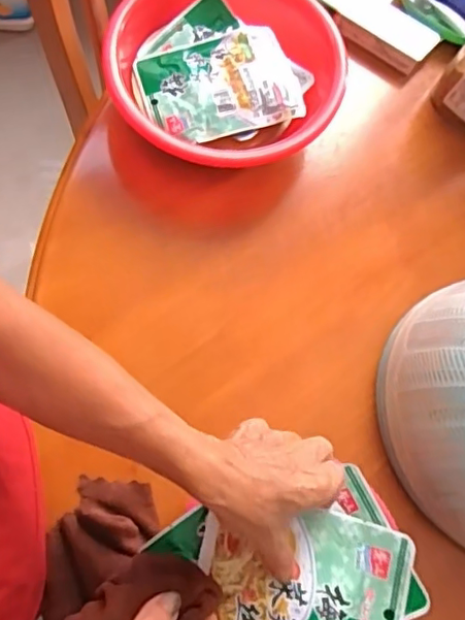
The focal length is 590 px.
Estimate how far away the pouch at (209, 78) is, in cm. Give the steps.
Endpoints: (145, 115), (293, 66)
Real size ≈ 15.8 cm
Size in the image = √((293 − 145)² + (115 − 66)²) = 156 px
Distance from the camera = focal length × real size / size in the image = 590 × 15.8 / 156 = 59.8 cm
